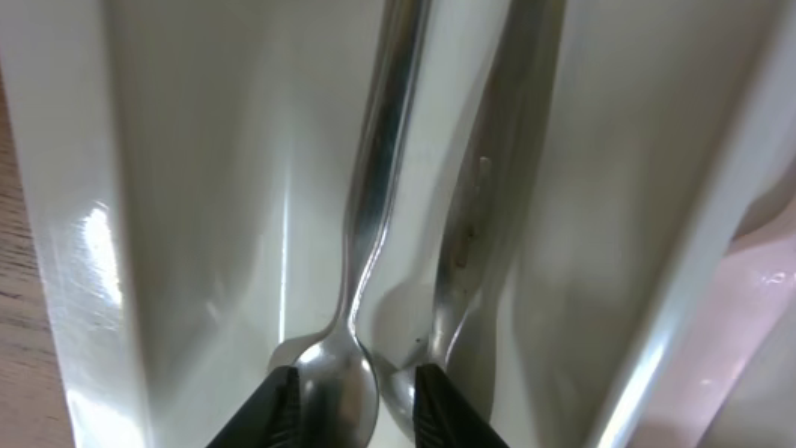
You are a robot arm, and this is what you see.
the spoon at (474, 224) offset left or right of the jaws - right: 1 in
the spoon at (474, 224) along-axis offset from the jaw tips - 1 in
